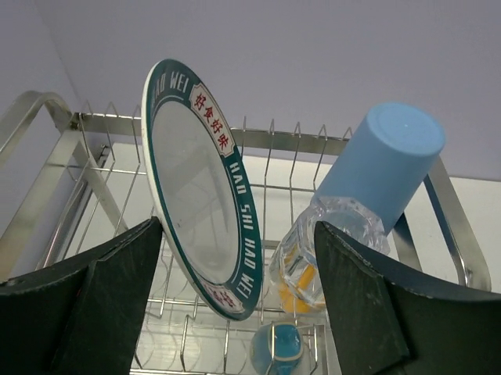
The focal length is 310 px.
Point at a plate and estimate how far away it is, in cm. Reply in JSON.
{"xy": [197, 177], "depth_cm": 26.1}
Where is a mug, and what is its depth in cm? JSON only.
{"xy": [290, 349], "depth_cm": 41.6}
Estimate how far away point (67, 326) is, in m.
0.073
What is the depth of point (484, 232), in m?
0.758
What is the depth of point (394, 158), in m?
0.221
